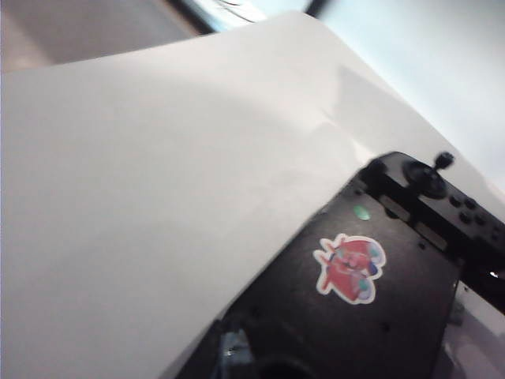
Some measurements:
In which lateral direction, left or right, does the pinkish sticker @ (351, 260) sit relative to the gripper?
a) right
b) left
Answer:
a
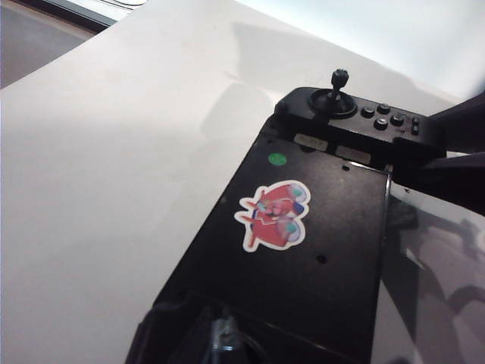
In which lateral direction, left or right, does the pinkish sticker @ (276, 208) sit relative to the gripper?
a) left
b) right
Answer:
b
